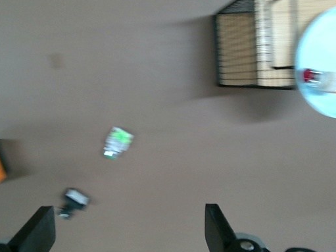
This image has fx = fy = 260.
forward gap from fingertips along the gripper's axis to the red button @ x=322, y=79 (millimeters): 242
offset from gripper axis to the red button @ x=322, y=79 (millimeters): 286 right, 96 up
